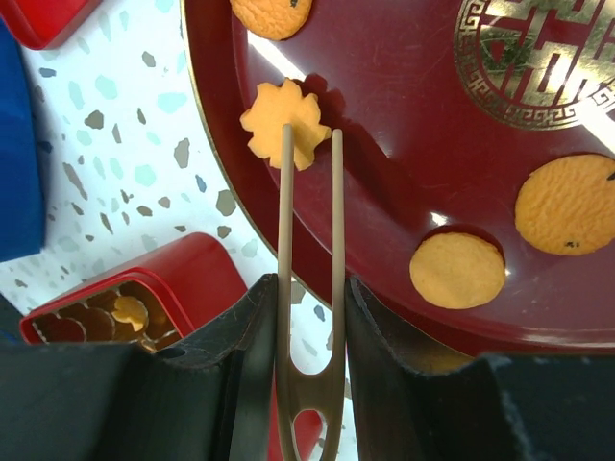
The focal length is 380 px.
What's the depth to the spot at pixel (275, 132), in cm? around 18 cm
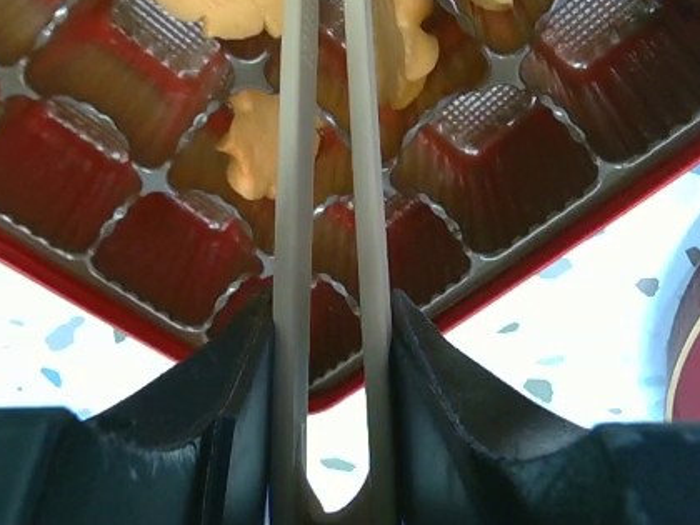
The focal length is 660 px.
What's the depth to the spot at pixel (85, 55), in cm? around 18 cm
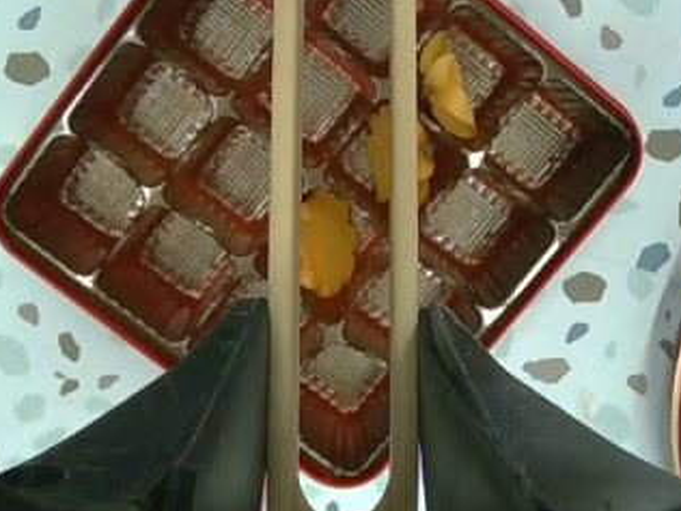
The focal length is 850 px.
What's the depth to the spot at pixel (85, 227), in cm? around 36 cm
